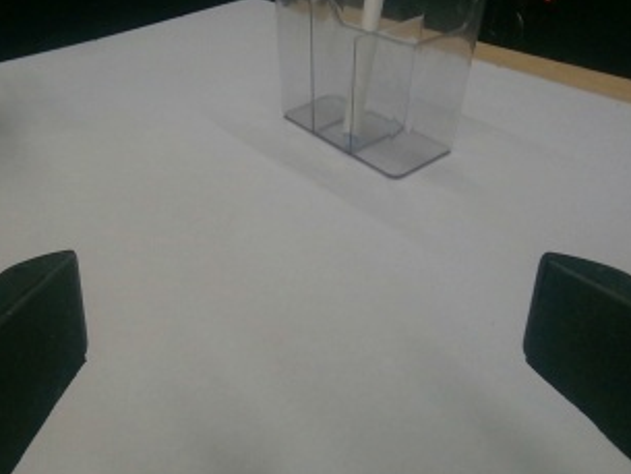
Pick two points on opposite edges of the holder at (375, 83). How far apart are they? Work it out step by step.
Physical size ~ 13.1 cm
Edge pixels: (282, 82), (464, 82)
Size in pixels = 464 - 282 = 182 px
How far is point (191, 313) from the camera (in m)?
0.22
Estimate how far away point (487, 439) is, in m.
0.16
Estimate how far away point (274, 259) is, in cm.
24.4
